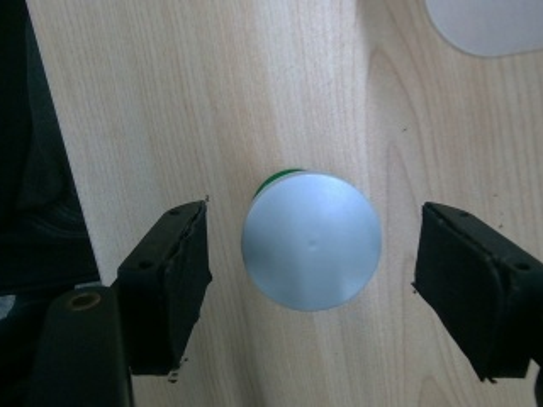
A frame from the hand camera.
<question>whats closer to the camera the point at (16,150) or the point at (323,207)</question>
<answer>point at (323,207)</answer>
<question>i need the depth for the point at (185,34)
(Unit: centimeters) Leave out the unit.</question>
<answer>14.8</answer>
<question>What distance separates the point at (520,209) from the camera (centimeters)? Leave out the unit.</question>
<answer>15.8</answer>
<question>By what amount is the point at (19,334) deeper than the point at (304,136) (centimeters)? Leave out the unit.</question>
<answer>20.4</answer>
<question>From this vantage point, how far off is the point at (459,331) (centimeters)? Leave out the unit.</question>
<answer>8.0</answer>
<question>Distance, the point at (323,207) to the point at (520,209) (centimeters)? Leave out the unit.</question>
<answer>11.1</answer>
